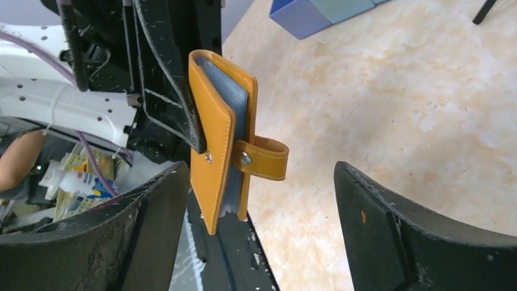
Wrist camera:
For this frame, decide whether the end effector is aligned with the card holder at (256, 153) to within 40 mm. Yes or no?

yes

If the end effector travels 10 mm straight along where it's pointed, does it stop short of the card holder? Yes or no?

yes

